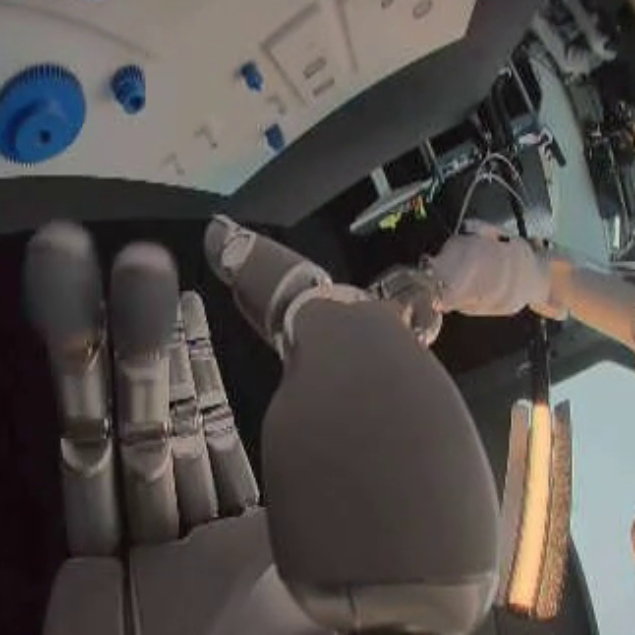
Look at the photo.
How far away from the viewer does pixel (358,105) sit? About 34.8 centimetres
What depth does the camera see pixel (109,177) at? About 19.5 centimetres
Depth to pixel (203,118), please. About 21.7 centimetres
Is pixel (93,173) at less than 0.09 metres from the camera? Nope
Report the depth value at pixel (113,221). About 26.1 centimetres
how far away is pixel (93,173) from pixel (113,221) About 10.6 centimetres
